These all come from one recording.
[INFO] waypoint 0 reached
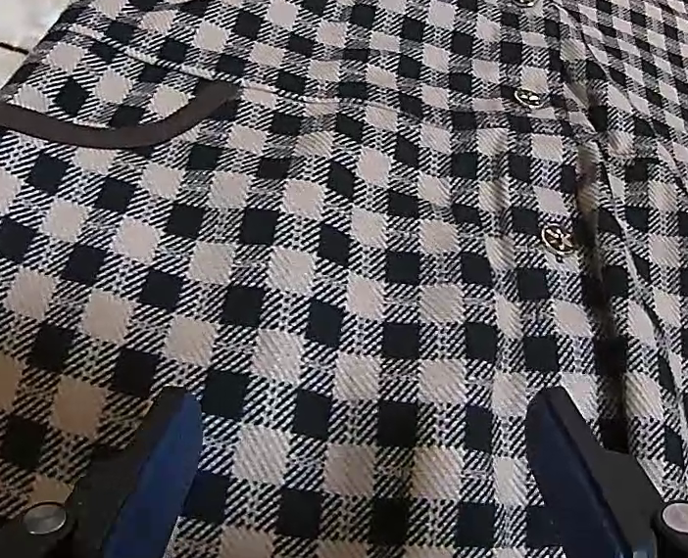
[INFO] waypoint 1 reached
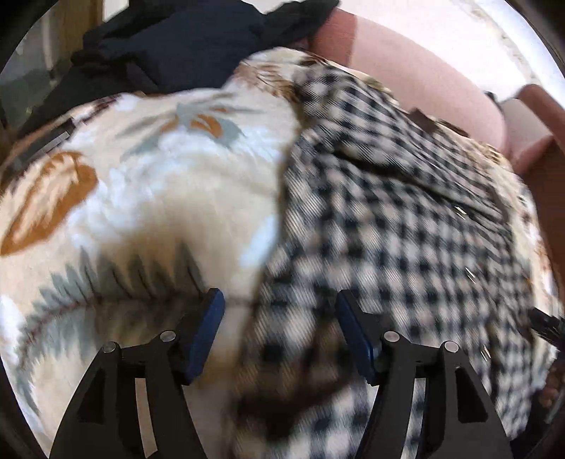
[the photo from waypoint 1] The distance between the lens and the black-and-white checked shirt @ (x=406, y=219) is 17.0 cm.
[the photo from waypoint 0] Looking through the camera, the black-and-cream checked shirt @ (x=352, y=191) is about 21.5 cm away.
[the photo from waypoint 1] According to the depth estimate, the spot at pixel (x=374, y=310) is 12.5 cm from the camera.
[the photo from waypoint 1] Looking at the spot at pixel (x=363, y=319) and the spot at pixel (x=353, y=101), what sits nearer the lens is the spot at pixel (x=363, y=319).
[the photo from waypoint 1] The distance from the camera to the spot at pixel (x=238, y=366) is 9.7 cm.
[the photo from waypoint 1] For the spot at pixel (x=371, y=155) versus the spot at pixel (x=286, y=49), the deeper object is the spot at pixel (x=286, y=49).
